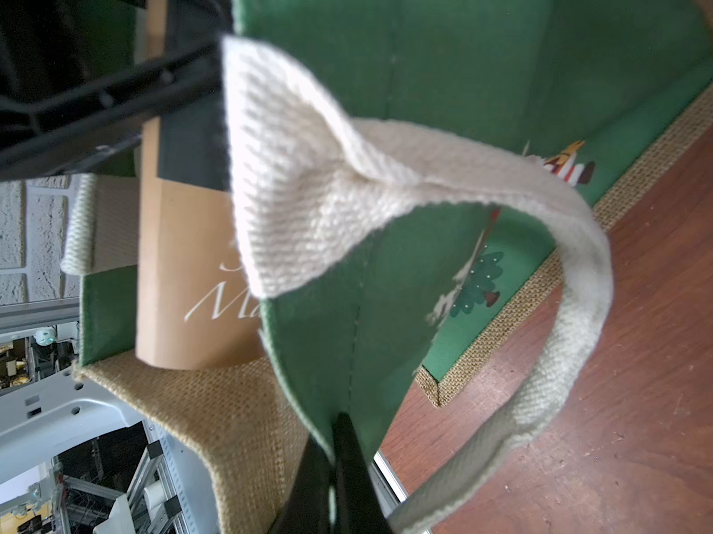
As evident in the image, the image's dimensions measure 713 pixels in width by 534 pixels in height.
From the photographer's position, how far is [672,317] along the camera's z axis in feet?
0.55

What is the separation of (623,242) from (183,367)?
22.6 centimetres

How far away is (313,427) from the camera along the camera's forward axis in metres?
0.08

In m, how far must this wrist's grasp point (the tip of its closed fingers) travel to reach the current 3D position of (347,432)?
0.01

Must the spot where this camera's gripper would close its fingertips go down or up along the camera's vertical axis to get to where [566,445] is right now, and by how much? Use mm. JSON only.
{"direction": "down", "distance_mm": 57}

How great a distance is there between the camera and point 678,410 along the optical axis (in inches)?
6.71

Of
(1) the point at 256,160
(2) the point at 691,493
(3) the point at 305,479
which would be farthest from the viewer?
(2) the point at 691,493

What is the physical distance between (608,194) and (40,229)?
68.9cm

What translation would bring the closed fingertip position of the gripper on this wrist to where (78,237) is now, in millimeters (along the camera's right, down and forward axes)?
(-98, -60, 10)

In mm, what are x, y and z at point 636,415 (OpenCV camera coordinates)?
(158, 79, 181)

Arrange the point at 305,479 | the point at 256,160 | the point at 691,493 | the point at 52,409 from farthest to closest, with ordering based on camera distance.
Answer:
the point at 52,409
the point at 691,493
the point at 305,479
the point at 256,160

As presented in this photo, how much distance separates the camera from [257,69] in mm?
42

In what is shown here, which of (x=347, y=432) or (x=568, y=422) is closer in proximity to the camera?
(x=347, y=432)

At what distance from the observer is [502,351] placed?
0.22 meters

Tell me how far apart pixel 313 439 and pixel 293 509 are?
2.0 cm

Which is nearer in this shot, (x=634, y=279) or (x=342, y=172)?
(x=342, y=172)

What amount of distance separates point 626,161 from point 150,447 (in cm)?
90.1

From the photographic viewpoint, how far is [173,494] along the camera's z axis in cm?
63.9

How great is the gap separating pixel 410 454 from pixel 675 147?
266mm

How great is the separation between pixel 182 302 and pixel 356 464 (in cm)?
6.6

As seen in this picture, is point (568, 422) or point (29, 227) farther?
point (29, 227)

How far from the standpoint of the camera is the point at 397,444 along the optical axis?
0.918 feet

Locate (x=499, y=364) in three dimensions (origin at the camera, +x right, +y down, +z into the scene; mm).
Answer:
(101, 65, 220)

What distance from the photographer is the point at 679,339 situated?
6.58 inches

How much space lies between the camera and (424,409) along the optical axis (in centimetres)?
26.0

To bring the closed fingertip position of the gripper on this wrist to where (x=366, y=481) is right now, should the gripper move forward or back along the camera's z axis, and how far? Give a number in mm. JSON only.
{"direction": "back", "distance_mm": 27}

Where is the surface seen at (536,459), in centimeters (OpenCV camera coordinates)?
(12.2, 12.2, 21.3)
